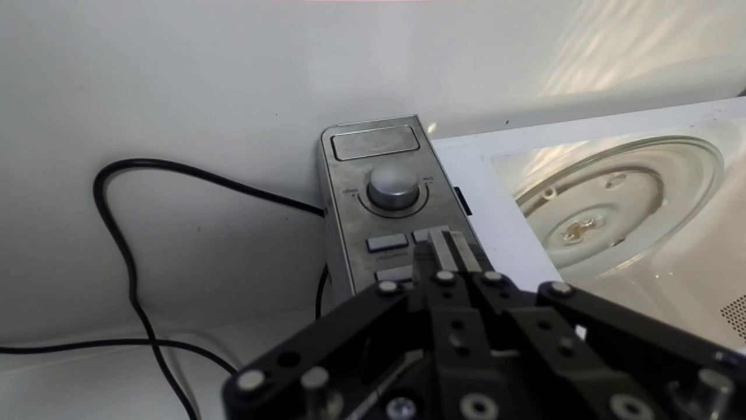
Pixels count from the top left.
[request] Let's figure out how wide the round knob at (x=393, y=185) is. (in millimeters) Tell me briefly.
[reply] Close to 31 mm.
